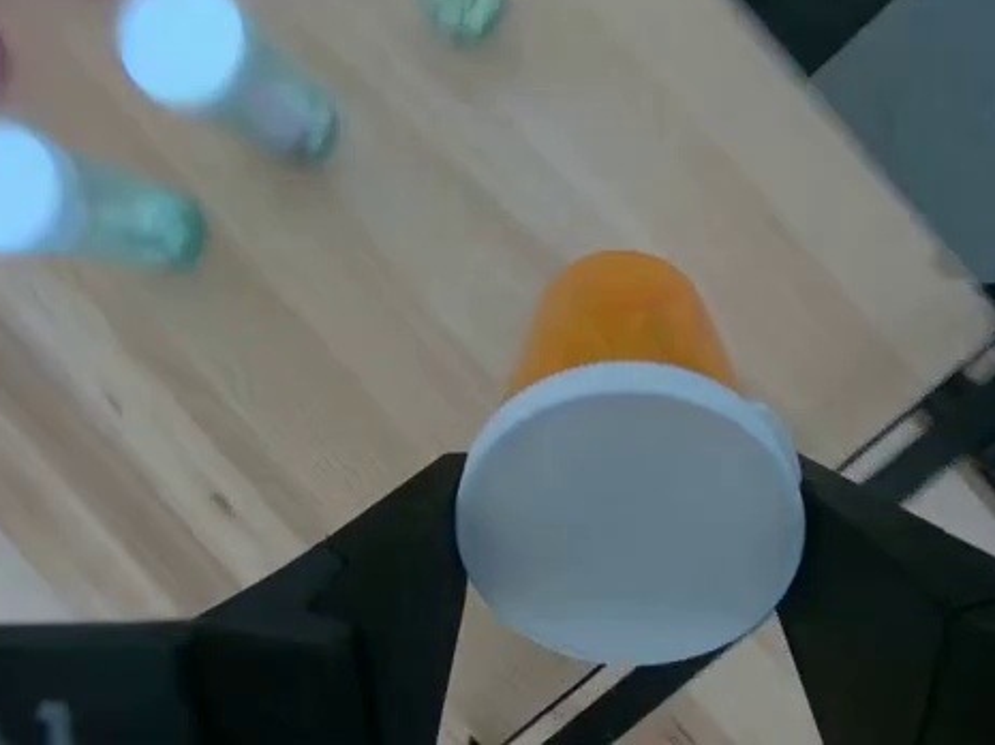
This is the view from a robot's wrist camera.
### how wide would u say the white cap is
Report lengths in millimetres. Digits only.
44

